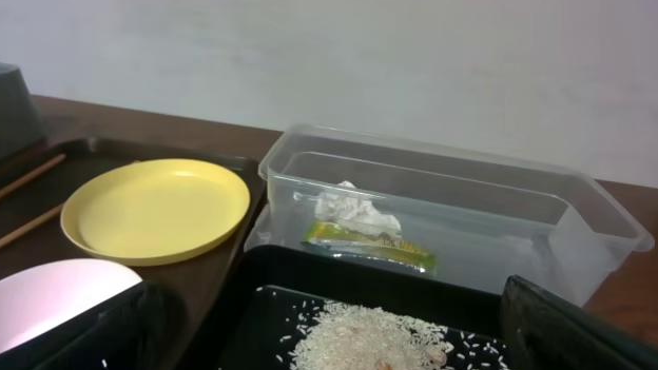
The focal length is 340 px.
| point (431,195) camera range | 16 in |
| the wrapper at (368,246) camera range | 14 in |
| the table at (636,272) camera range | 15 in |
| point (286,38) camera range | 21 in |
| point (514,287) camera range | 3 in |
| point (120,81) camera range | 24 in |
